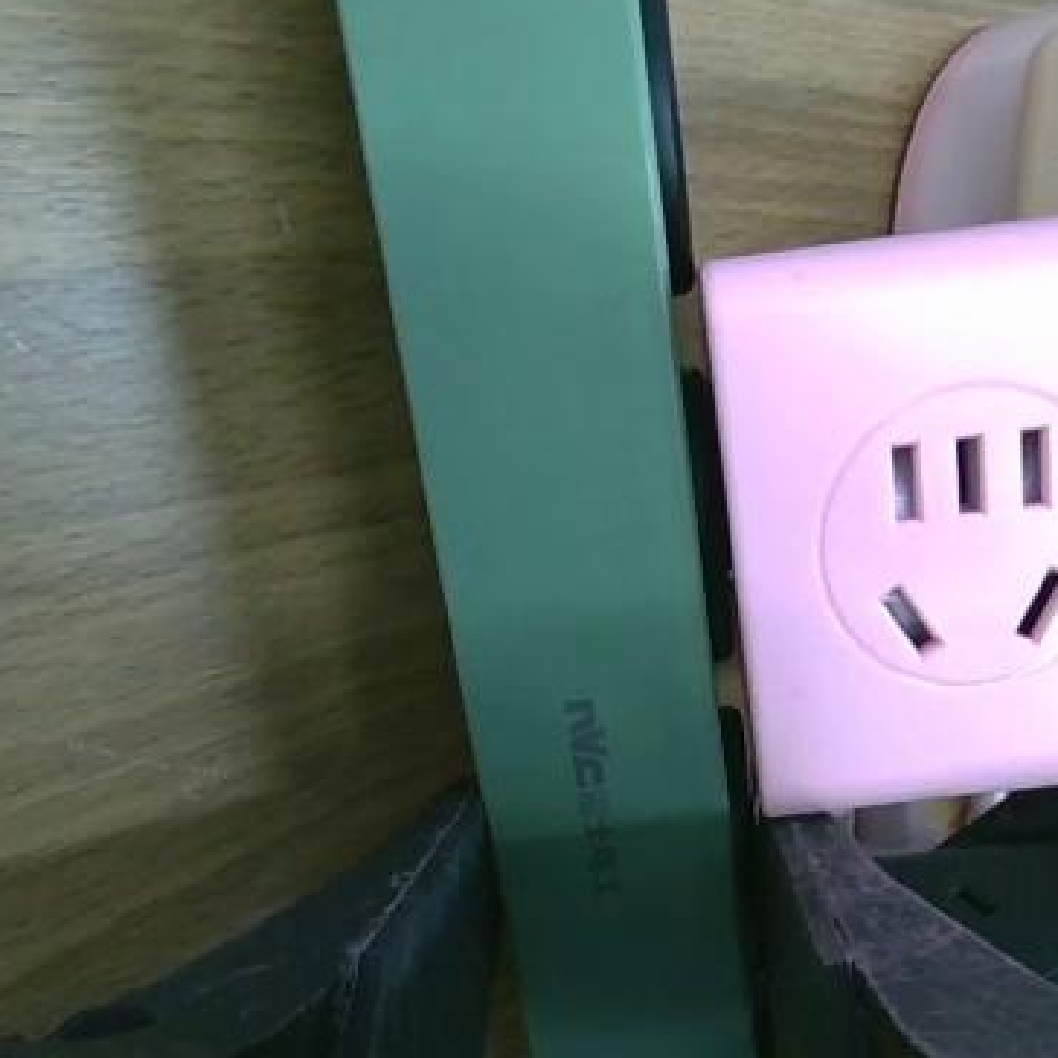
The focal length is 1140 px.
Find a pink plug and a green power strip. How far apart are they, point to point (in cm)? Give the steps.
Pink plug: pixel (1012, 446), depth ≈ 11.2 cm
Green power strip: pixel (498, 79), depth ≈ 10.4 cm
Offset in the image plane ≈ 5.9 cm
Depth offset = 11.2 - 10.4 = 0.8 cm
Distance = sqrt(offset in the image plane^2 + depth offset^2) = sqrt(5.9^2 + 0.8^2) = 6.0 cm
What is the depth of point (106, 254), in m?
0.124
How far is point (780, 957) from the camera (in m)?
0.115
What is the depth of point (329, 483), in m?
0.146
